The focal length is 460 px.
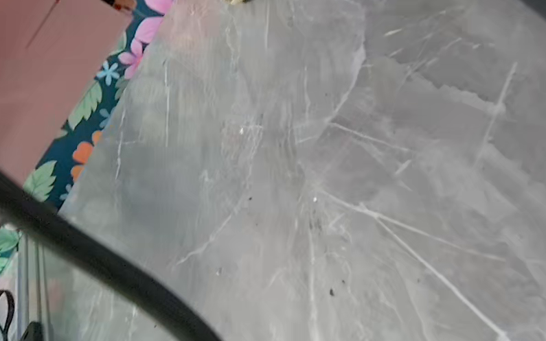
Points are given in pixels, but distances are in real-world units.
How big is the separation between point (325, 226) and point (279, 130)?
87mm

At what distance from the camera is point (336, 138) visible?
29.3 centimetres

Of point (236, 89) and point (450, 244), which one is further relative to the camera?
point (236, 89)

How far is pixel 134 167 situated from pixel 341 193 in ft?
0.969

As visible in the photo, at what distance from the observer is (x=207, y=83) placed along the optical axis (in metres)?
0.441

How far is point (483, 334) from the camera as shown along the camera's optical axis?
0.199 metres

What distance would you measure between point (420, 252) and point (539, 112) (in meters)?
0.078

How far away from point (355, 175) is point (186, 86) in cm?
25.7

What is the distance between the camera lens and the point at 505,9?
236 mm

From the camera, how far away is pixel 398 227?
0.790ft

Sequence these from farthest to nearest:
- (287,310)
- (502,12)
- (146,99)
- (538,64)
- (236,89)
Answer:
(146,99)
(236,89)
(287,310)
(502,12)
(538,64)

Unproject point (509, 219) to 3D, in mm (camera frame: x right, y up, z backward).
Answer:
(99, -18, -205)

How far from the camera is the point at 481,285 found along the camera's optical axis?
0.673ft

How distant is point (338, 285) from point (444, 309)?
0.058 metres

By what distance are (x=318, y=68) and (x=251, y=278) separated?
14.2 centimetres

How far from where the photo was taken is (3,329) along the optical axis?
1.996ft

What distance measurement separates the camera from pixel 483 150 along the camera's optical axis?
222 mm

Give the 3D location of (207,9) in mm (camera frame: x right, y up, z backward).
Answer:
(-73, 168, -496)

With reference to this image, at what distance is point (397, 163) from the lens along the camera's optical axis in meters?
0.254

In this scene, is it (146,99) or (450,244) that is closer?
(450,244)

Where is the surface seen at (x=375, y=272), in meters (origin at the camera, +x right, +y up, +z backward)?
(0.051, -0.047, -0.243)

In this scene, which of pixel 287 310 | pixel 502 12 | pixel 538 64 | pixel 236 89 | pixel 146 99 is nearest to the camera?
pixel 538 64
